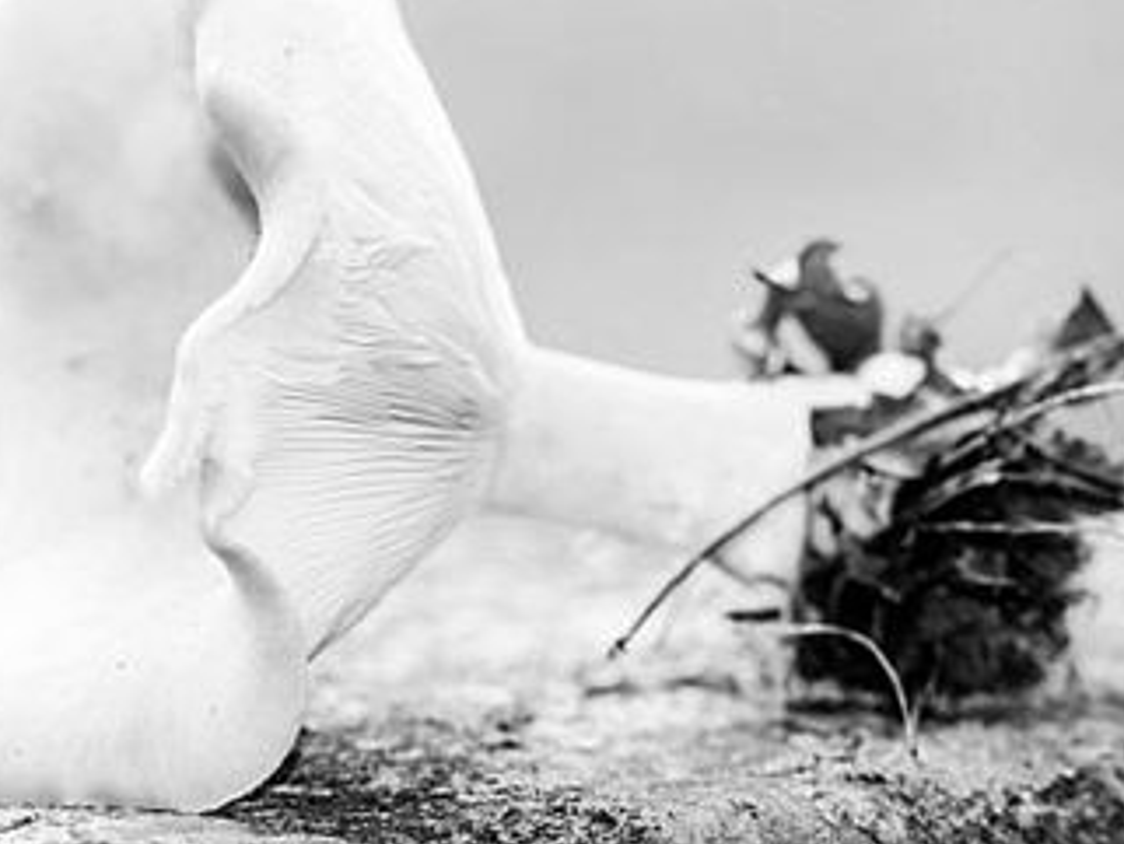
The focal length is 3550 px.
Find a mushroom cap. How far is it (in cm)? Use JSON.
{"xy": [78, 422], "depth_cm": 30.9}
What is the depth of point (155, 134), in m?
0.312
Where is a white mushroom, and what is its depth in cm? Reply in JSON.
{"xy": [274, 369], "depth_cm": 27.3}
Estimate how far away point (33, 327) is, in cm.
31.4
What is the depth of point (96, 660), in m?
0.285
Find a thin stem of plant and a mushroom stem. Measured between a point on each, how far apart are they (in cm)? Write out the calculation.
Thin stem of plant: pixel (810, 485), depth ≈ 30.3 cm
Mushroom stem: pixel (653, 446), depth ≈ 30.7 cm
Offset across the image ≈ 1.4 cm
Depth offset = 30.7 − 30.3 = 0.4 cm
Straight-line distance = √(offset across the image² + depth offset²) = √(1.4² + 0.4²) = 1.5 cm
